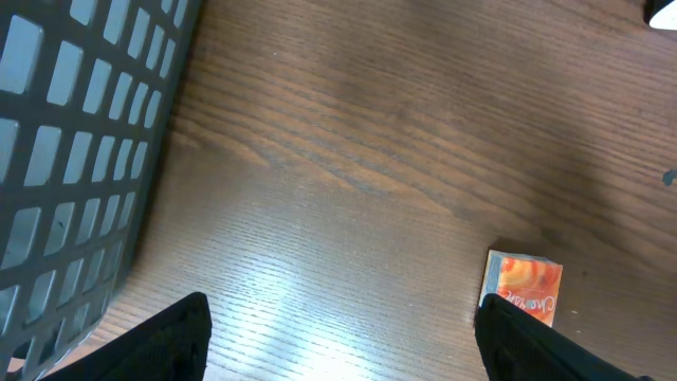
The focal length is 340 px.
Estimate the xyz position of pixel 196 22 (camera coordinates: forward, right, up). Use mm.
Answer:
(284, -121, 141)

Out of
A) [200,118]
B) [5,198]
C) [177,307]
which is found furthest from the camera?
[200,118]

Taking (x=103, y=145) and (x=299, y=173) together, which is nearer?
(x=103, y=145)

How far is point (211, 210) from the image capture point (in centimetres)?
29.1

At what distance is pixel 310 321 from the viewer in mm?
296

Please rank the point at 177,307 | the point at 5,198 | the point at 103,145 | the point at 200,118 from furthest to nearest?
the point at 200,118, the point at 103,145, the point at 5,198, the point at 177,307

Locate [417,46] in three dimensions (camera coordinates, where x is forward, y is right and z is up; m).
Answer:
(0.289, 0.064, 0.123)

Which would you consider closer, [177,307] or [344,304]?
[177,307]

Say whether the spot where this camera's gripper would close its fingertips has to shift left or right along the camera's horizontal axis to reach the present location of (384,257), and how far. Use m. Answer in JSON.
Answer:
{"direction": "right", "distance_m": 0.038}

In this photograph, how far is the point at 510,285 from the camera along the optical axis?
26.8cm

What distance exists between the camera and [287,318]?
0.969 ft

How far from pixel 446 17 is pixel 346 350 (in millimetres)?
298

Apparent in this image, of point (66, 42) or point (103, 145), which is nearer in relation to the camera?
point (66, 42)

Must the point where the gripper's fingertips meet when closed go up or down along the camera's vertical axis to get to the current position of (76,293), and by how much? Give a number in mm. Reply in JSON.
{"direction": "down", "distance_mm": 28}

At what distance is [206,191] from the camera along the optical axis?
290 mm

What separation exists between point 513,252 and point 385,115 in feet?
0.531

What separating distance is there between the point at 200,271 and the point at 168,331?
0.237 metres

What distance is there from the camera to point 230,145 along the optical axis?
0.289 m

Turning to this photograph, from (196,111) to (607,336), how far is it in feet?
1.336

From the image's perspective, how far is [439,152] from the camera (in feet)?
0.960

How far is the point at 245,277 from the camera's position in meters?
0.293

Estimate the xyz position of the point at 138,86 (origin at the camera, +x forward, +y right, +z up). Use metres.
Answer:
(0.209, -0.125, 0.065)

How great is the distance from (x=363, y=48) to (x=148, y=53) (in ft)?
0.532

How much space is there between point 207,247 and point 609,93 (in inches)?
14.56

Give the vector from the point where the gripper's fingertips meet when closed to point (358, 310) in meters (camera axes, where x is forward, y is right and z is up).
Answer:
(0.201, 0.016, -0.069)

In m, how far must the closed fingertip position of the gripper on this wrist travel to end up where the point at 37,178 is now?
0.144

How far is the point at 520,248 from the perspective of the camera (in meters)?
0.297
